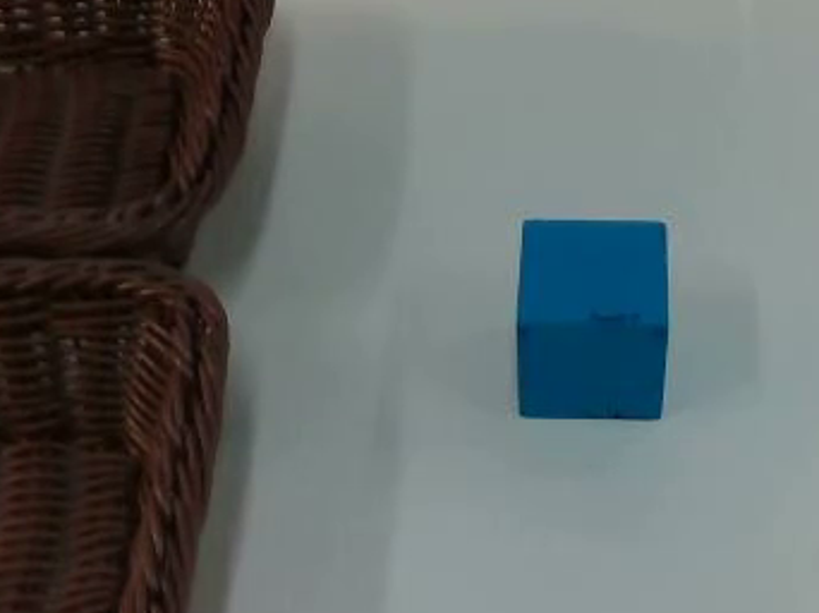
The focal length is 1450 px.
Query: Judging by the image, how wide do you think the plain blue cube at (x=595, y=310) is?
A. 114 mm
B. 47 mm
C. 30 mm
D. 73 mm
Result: B.
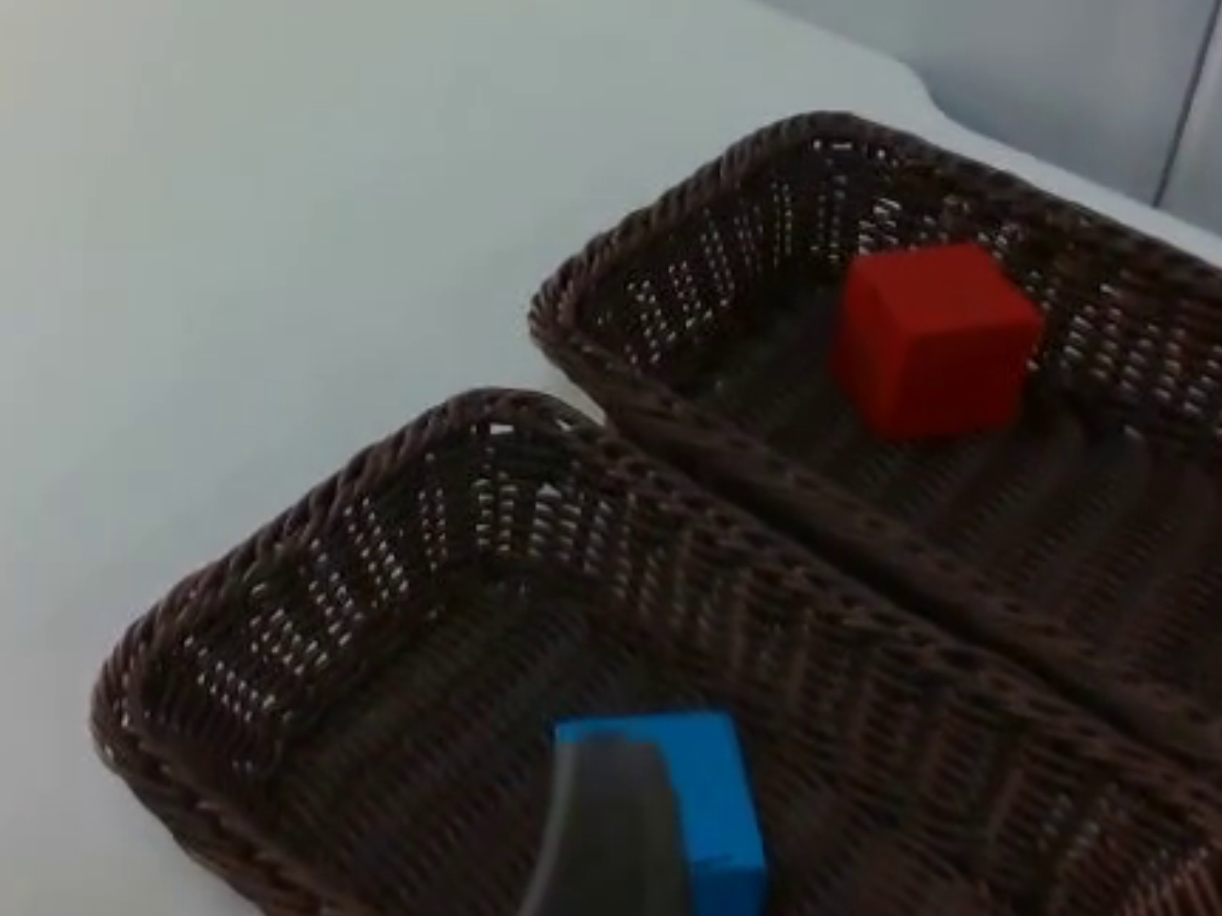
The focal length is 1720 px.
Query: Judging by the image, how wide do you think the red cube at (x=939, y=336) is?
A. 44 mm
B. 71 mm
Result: B.
